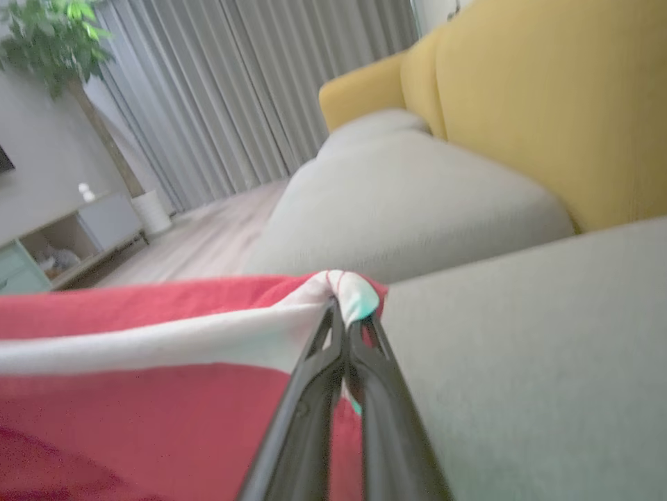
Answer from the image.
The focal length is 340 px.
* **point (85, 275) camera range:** 2.74 m
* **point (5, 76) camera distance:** 2.50 m
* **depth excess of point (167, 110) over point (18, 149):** 1.08 m
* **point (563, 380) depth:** 0.18 m
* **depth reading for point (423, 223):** 0.53 m
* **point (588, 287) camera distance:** 0.24 m
